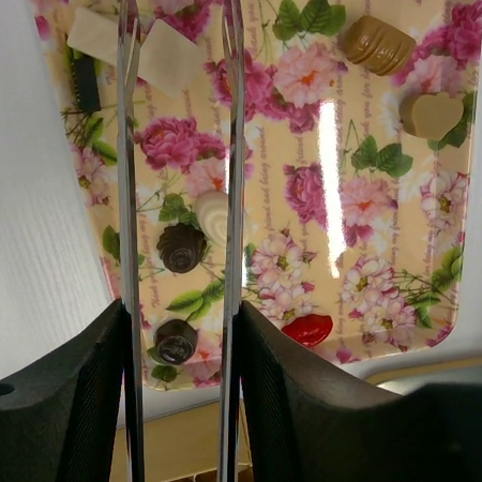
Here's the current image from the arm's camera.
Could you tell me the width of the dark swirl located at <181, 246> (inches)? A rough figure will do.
1 in

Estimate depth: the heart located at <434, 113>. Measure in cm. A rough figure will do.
22 cm

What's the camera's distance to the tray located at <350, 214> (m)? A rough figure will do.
0.25 m

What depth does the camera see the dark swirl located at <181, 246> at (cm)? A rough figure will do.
24 cm

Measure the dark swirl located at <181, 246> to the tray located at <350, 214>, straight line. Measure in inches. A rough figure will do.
4 in

